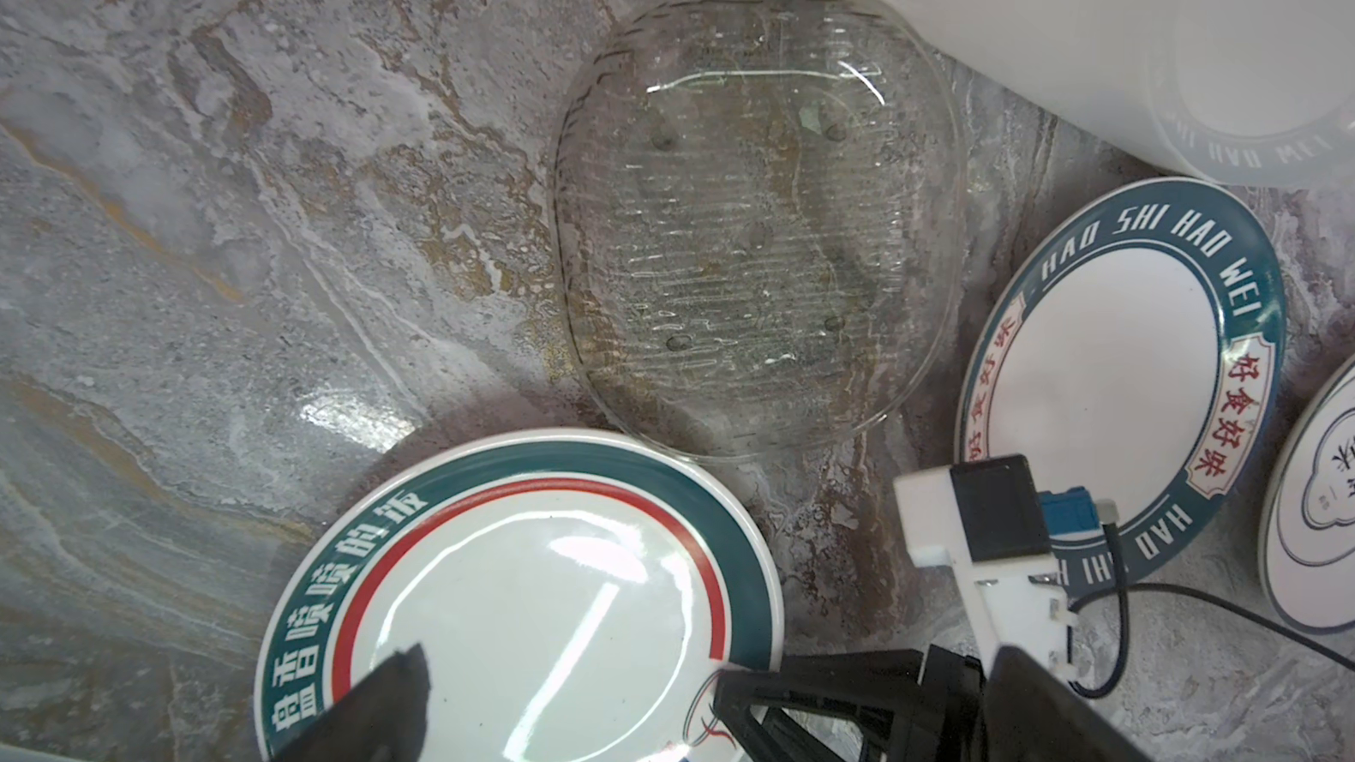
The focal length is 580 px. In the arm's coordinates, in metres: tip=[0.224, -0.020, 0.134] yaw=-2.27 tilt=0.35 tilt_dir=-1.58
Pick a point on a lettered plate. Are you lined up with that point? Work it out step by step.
Lettered plate: at (572, 568)
Spot straight below the gripper: (608, 413)
Offset right in the image ≈ -0.016 m
Offset up in the image ≈ -0.057 m
Image right, in the arm's axes = (cos(yaw), sin(yaw)) = (cos(-2.27), sin(-2.27)) = (-0.644, -0.765)
Image up, in the arm's axes = (-sin(yaw), cos(yaw)) = (0.765, -0.644)
Move = offset right × image right + offset up × image up = -0.016 × (-0.644, -0.765) + (-0.057) × (0.765, -0.644) = (-0.033, 0.049) m
Goal = tip + move = (0.224, -0.020) + (-0.033, 0.049) = (0.191, 0.029) m
Distance to move = √((-0.033)² + 0.049²) = 0.059 m
Lined up (within 0.02 m)? 0.059 ≥ 0.02, so no
